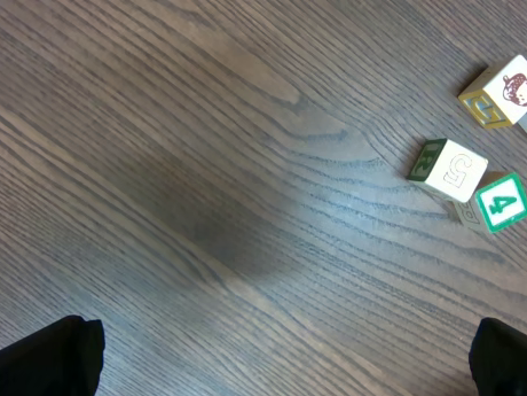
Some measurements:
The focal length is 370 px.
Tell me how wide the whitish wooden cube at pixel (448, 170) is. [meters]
About 0.040 m, judging by the image.
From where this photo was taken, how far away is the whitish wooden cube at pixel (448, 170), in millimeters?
Somewhere near 226 mm.
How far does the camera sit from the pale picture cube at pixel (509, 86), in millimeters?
Close to 222 mm.
